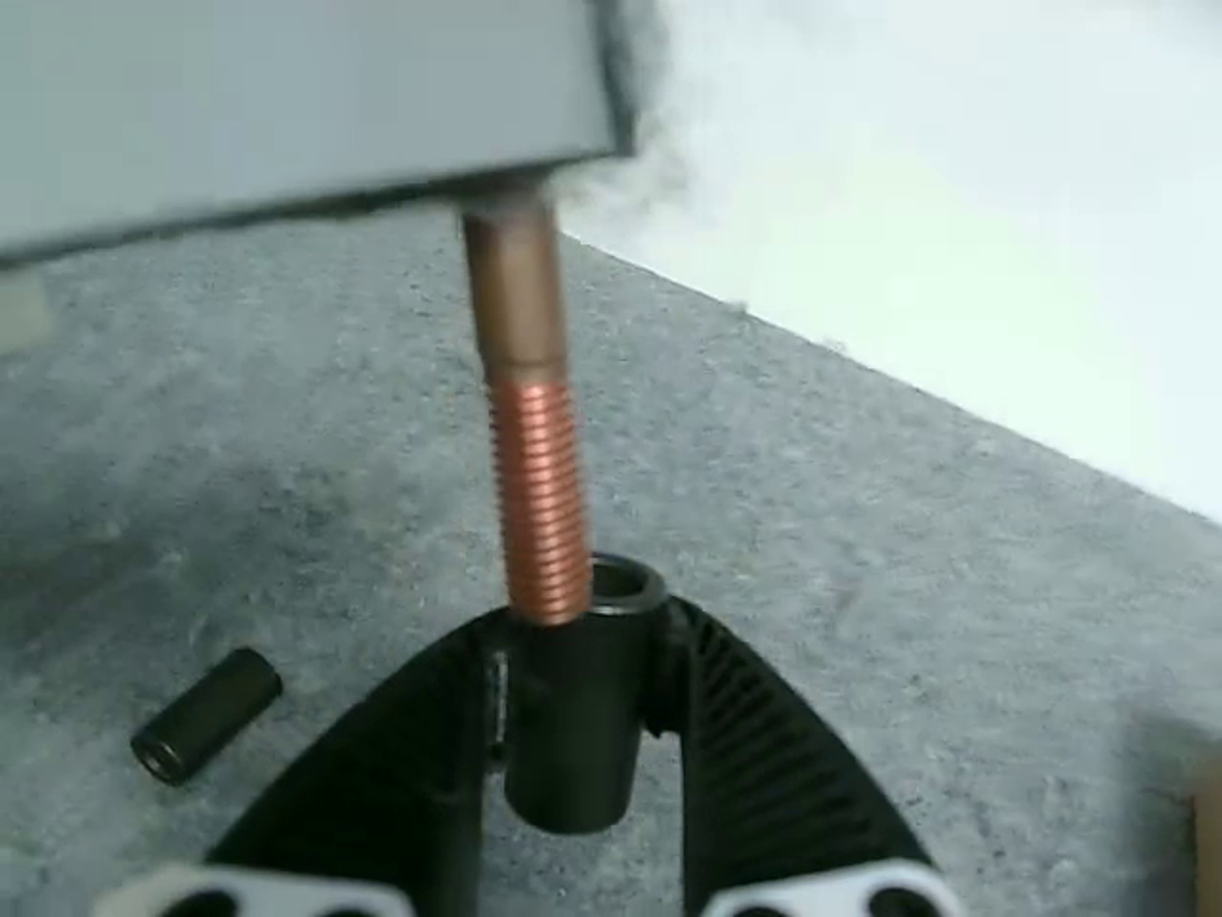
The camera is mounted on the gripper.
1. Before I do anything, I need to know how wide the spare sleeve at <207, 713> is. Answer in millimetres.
About 17 mm.
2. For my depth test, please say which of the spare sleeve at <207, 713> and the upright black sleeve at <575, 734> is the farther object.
The spare sleeve.
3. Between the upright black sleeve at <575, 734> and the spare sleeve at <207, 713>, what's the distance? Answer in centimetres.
About 14.6 cm.
